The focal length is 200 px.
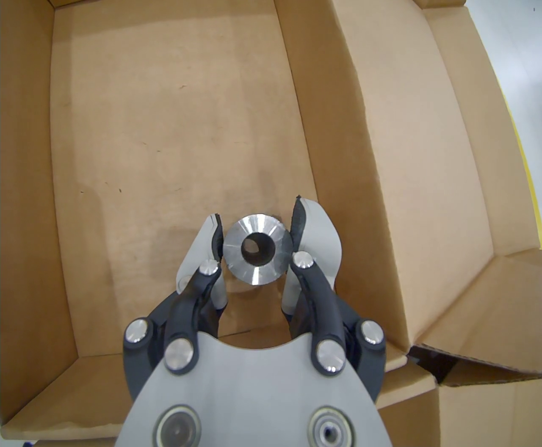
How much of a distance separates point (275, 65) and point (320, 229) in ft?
0.51

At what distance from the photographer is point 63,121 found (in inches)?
5.90

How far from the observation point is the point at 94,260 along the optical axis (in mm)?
146

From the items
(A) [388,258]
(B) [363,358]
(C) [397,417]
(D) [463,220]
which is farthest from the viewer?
(D) [463,220]

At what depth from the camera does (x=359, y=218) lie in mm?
123

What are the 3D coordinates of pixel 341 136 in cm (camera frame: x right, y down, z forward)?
(4.7, -5.0, 12.6)

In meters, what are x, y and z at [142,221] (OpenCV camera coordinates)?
(-0.094, 0.004, 0.152)

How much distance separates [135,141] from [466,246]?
28.1 centimetres

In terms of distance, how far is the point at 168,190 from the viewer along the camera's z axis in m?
0.16

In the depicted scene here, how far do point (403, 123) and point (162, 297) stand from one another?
206mm

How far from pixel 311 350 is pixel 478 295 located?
16.4cm

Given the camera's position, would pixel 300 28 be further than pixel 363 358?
Yes

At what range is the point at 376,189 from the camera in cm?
10.6

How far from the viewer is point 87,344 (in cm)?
14.0

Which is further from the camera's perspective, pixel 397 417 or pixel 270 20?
pixel 270 20

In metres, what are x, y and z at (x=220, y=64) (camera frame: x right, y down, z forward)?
(-0.039, -0.129, 0.167)

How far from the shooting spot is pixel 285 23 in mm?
165

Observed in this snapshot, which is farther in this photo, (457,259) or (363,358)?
(457,259)

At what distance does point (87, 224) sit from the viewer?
14.7 cm

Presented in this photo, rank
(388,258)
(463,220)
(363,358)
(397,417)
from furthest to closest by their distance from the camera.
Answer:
(463,220) > (397,417) > (388,258) > (363,358)

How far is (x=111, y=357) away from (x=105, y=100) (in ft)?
0.65

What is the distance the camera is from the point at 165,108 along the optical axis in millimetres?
160

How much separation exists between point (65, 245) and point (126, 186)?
0.06 metres
